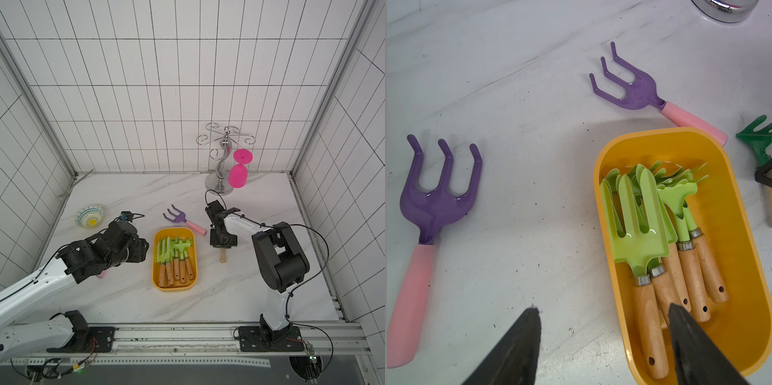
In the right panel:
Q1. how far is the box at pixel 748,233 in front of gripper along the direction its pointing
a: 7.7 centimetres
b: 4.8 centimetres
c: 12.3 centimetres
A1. c

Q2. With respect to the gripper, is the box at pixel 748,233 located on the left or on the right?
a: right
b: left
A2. a

